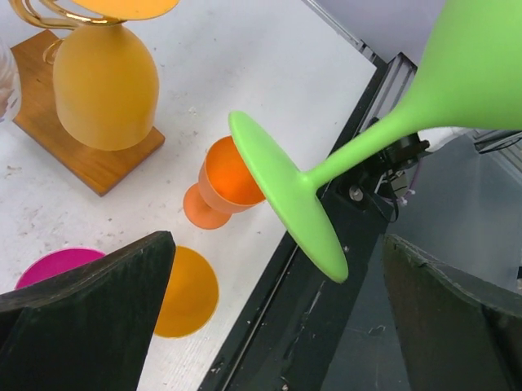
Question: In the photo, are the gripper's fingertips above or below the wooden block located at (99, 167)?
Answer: below

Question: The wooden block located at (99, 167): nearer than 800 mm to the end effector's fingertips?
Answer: yes

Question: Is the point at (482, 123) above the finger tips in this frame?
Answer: yes

